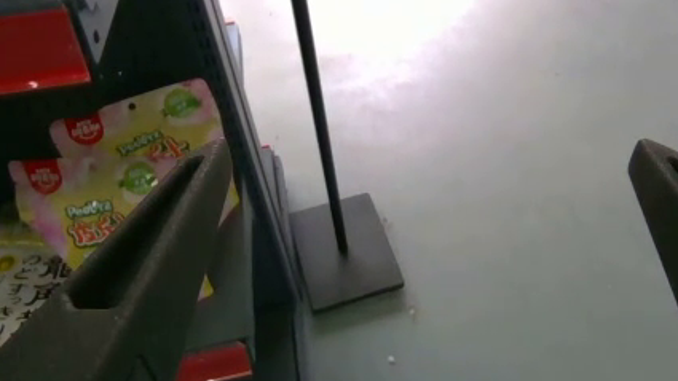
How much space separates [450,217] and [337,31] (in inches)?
33.59

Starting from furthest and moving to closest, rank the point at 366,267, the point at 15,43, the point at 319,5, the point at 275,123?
the point at 319,5 > the point at 275,123 > the point at 366,267 > the point at 15,43

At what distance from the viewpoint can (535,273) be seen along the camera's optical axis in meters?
1.258

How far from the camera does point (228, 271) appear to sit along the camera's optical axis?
2.248 ft

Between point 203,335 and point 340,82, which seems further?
point 340,82

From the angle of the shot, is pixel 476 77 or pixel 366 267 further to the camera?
pixel 476 77

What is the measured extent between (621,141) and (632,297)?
538 mm

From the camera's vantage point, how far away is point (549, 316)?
1.187 metres

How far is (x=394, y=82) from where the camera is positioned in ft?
5.529

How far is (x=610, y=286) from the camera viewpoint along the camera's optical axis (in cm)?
122.8

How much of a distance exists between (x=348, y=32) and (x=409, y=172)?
66.1cm

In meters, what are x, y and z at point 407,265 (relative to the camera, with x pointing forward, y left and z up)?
(1.274, -0.171, -0.183)

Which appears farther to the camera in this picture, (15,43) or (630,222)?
(630,222)

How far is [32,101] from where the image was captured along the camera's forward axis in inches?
27.59

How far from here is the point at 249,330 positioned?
2.068ft

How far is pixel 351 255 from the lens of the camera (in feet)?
4.032

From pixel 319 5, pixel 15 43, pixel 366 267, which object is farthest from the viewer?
pixel 319 5

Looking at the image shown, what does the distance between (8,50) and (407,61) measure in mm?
1547

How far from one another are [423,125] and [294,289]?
0.703 m

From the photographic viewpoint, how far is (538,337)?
115.4cm

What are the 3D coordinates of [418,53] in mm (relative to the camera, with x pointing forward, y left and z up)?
(1778, -279, 471)

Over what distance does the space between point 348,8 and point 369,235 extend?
1.030m

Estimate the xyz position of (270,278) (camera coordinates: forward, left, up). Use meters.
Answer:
(1.032, 0.128, -0.169)
